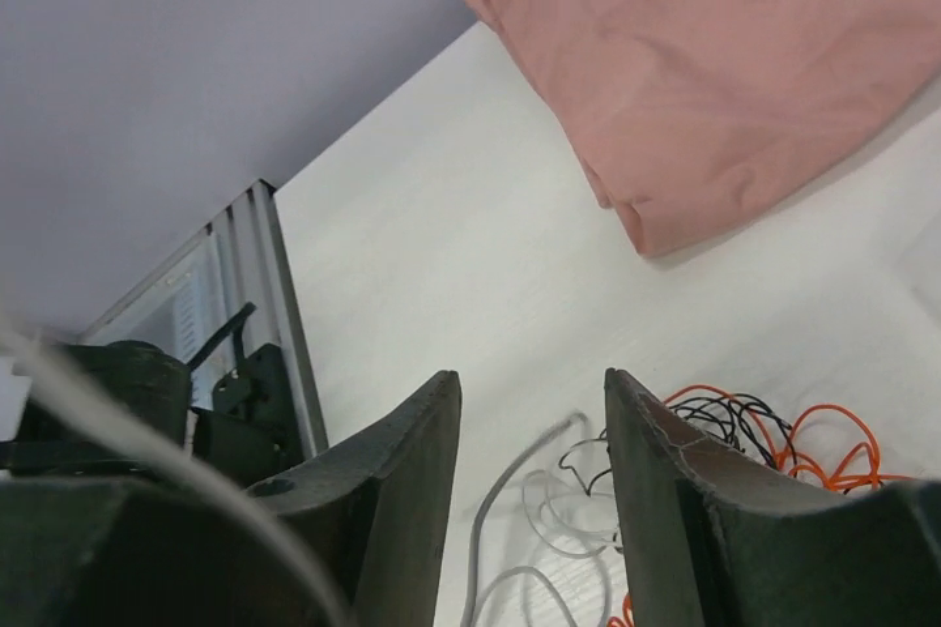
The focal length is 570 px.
Is the pink cloth located at (712, 97) inside 50 centimetres of the manipulator's finger tips?
yes

